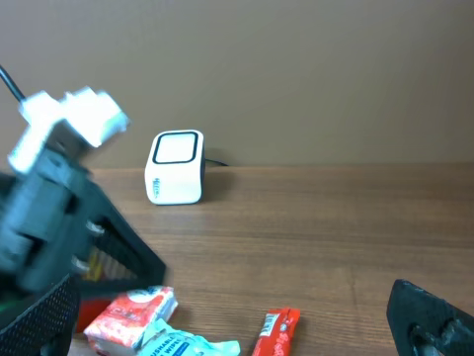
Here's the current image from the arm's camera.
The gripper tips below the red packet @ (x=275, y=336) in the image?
No.
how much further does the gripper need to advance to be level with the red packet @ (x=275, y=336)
About 12.0 centimeters.
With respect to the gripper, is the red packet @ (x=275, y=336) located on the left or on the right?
Right.
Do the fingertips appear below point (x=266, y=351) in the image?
No.
